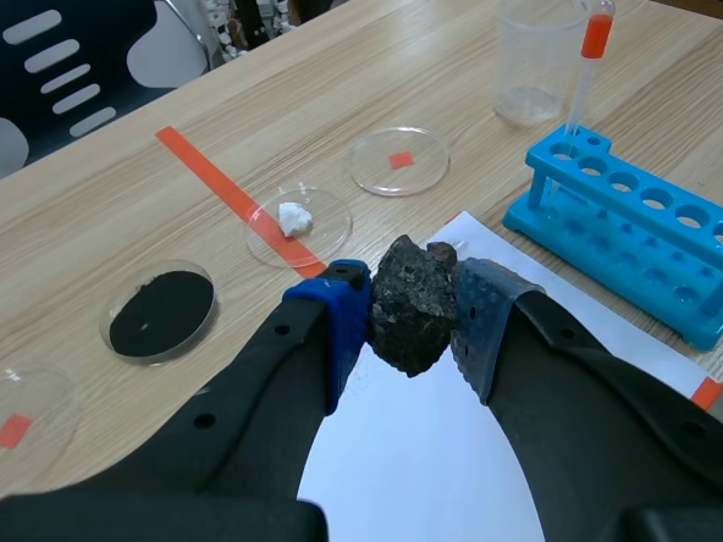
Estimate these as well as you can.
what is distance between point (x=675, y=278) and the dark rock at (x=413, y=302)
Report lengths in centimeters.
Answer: That's roughly 28.0 centimetres.
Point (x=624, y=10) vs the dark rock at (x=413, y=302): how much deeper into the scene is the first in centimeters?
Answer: It's 45.6 centimetres deeper.
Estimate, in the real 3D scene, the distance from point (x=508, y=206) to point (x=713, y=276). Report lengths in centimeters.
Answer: Approximately 14.6 centimetres.
